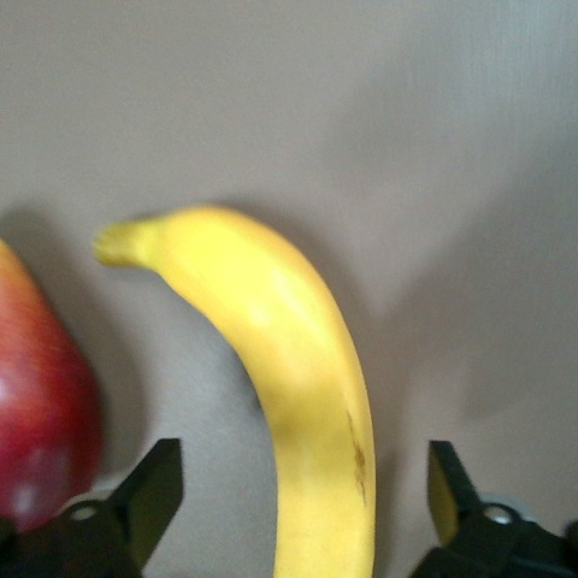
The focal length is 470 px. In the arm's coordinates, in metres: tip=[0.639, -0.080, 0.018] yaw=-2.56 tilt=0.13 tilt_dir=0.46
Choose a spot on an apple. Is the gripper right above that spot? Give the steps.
Apple: at (23, 412)
Going straight down, the gripper lands at: (304, 470)
Offset right in the image ≈ -0.089 m
Offset up in the image ≈ 0.026 m
Image right, in the arm's axes = (cos(yaw), sin(yaw)) = (cos(-2.56), sin(-2.56)) = (-0.836, -0.549)
Image up, in the arm's axes = (-sin(yaw), cos(yaw)) = (0.549, -0.836)
Move = offset right * image right + offset up * image up = -0.089 * (-0.836, -0.549) + 0.026 * (0.549, -0.836) = (0.089, 0.027) m
New position = tip + move = (0.639, -0.080) + (0.089, 0.027) = (0.728, -0.053) m
Distance to move = sqrt(0.089^2 + 0.027^2) = 0.093 m
Lined up (within 0.02 m)? 0.093 >= 0.02, so no
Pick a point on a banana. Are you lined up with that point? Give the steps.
Banana: at (229, 264)
Going straight down, the gripper lands at: (304, 470)
Offset right in the image ≈ -0.020 m
Offset up in the image ≈ 0.073 m
Image right, in the arm's axes = (cos(yaw), sin(yaw)) = (cos(-2.56), sin(-2.56)) = (-0.836, -0.549)
Image up, in the arm's axes = (-sin(yaw), cos(yaw)) = (0.549, -0.836)
Move = offset right * image right + offset up * image up = -0.020 * (-0.836, -0.549) + 0.073 * (0.549, -0.836) = (0.057, -0.050) m
New position = tip + move = (0.639, -0.080) + (0.057, -0.050) = (0.696, -0.130) m
Distance to move = sqrt(0.057^2 + (-0.050)^2) = 0.076 m
Lined up (within 0.02 m)? 0.076 >= 0.02, so no
